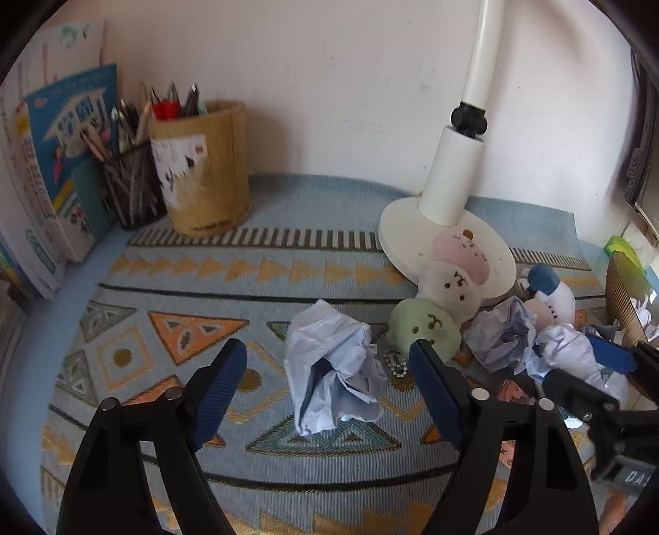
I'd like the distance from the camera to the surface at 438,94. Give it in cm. approximately 21cm
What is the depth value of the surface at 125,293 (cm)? approximately 17cm
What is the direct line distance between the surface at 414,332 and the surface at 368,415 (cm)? approximately 6cm
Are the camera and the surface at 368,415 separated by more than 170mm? no
